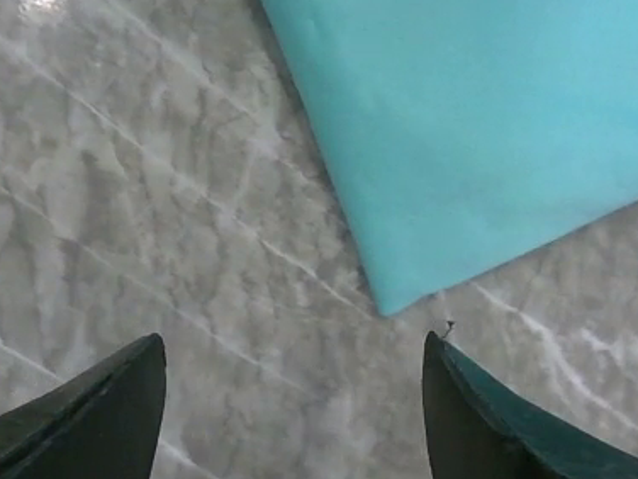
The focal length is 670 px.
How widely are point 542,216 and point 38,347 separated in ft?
0.539

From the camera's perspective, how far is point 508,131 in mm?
204

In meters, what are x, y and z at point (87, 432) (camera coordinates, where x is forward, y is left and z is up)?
(0.097, 0.034, -0.029)

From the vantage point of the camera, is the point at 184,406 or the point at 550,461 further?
the point at 184,406

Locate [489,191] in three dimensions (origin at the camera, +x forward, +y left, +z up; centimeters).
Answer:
(20.8, -5.3, 1.5)

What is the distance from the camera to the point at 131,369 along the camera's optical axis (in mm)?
120

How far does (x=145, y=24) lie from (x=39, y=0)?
0.030 meters

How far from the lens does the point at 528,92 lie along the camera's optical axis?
20.3 cm

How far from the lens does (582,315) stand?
0.232m

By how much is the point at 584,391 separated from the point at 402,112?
12.1 cm

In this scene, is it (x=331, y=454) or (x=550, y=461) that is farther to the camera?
(x=331, y=454)

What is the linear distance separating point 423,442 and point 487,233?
0.077 metres

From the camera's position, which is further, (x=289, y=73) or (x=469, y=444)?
(x=289, y=73)

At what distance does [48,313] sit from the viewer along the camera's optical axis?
0.206 meters

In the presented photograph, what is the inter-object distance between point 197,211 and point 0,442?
12.9 cm

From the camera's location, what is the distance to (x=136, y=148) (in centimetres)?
20.4

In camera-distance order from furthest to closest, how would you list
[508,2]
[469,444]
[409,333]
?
1. [409,333]
2. [508,2]
3. [469,444]

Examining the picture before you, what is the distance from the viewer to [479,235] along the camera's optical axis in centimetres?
21.2

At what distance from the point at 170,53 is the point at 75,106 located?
0.032m

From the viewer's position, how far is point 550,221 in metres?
0.213

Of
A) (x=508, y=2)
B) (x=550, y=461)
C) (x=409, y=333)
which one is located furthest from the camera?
(x=409, y=333)

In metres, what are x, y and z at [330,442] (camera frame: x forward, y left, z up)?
(0.225, -0.004, -0.069)

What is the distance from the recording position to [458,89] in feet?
0.659
